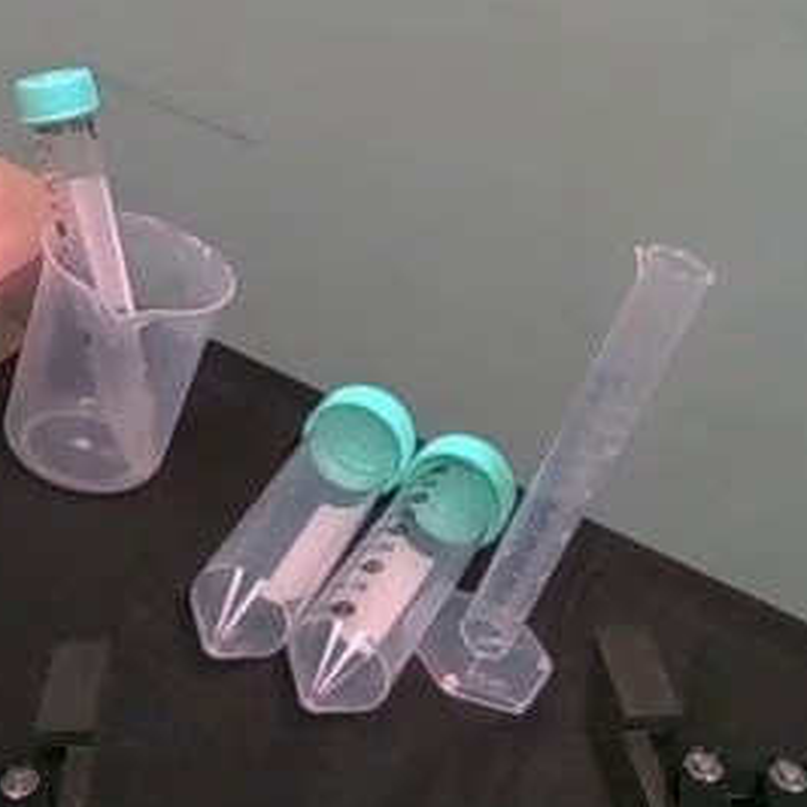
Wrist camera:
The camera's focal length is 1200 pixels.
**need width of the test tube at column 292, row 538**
About 2.9 cm.

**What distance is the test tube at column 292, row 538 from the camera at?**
About 34.3 cm.

